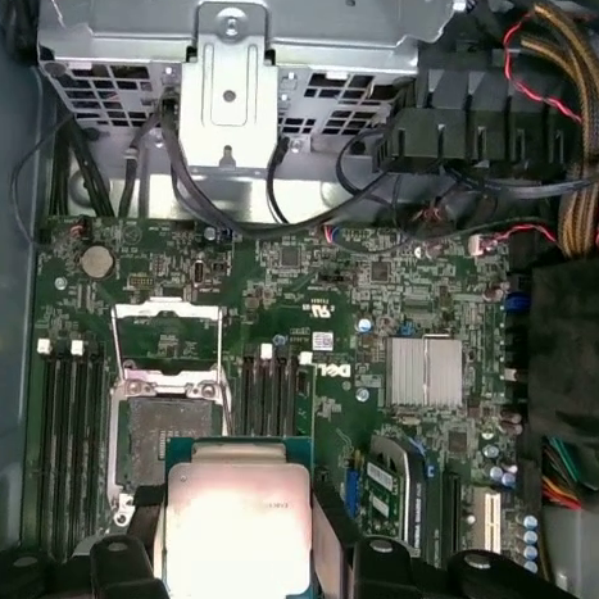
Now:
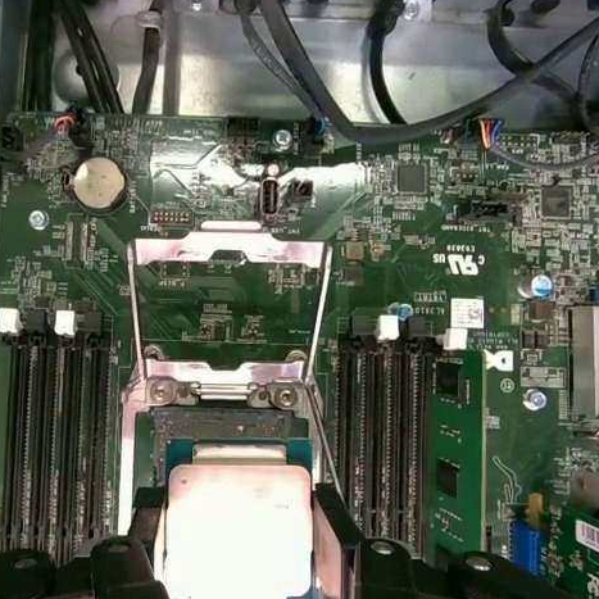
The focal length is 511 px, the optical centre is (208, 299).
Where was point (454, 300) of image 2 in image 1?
[315, 333]
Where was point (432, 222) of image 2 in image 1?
[302, 285]
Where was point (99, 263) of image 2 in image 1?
[97, 310]
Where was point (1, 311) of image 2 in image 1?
[40, 340]
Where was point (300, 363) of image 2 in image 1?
[216, 371]
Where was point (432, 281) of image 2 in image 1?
[301, 321]
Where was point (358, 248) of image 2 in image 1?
[255, 301]
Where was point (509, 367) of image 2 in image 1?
[348, 374]
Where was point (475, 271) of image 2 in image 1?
[328, 315]
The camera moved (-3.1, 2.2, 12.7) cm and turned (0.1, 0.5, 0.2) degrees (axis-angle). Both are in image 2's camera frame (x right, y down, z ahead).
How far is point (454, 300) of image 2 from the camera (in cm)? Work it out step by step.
In image 1: (315, 333)
Lens distortion: small
Corrected for the turn = (315, 333) rotated by (-0.1, -0.5, -0.2) degrees = (310, 333)
Disparity in x = 310 - 454 = -144 px
Pixels from centre = 310 - 208 = 102 px
Depth = (focal length * move right - pixels from centre * move ahead) / disparity = (511 * (-3.1) - 102 * 12.7) / (-144) = (-1584.1 - 1295.4) / (-144) = -2879.5 / (-144) = 20.0 cm
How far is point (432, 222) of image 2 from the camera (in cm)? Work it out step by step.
In image 1: (302, 285)
Lens distortion: small
Corrected for the turn = (302, 285) rotated by (-0.1, -0.5, -0.2) degrees = (297, 286)
Disparity in x = 297 - 432 = -135 px
Pixels from centre = 297 - 208 = 89 px
Depth = (focal length * move right - pixels from centre * move ahead) / disparity = (511 * (-3.1) - 89 * 12.7) / (-135) = (-1584.1 - 1130.3) / (-135) = -2714.4 / (-135) = 20.1 cm
